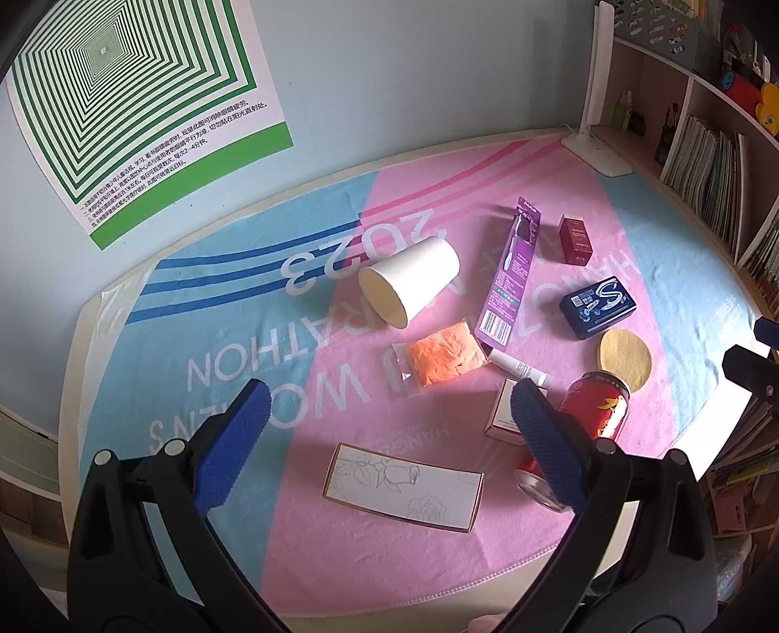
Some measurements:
Query: Is there a dark red small box in view? (yes/no)
Result: Yes.
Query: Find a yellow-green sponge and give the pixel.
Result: Not in frame.
Query: What's the depth of the orange packet in this frame (centimetres)? No need to be exact.
Result: 27
